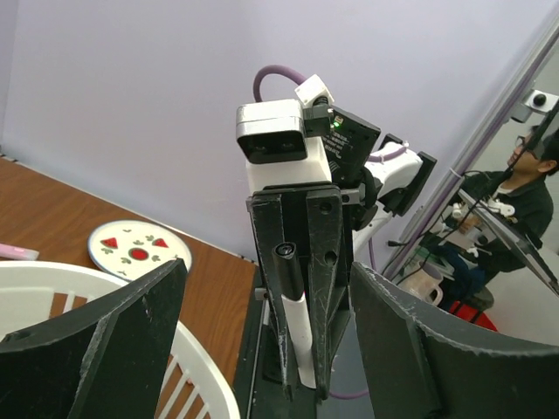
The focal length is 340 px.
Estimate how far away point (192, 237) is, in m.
0.866
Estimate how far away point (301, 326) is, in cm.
19.0
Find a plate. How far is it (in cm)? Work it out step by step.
Pixel: (127, 249)
Edges: (90, 256), (182, 240)
Apparent span = sqrt((182 - 90)^2 + (256 - 240)^2) = 93 px
True span ≈ 20.4 cm
Depth = focal length * true span / apparent span = 340 * 20.4 / 93 = 74.6 cm
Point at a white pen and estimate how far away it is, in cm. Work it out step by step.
Pixel: (288, 268)
Edges: (285, 318), (309, 313)
Apparent span = sqrt((309 - 285)^2 + (318 - 313)^2) = 25 px
True span ≈ 1.3 cm
Depth = focal length * true span / apparent span = 340 * 1.3 / 25 = 17.7 cm
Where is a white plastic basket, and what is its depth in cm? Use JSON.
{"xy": [39, 291], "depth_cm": 38.9}
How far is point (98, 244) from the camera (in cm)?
66.7
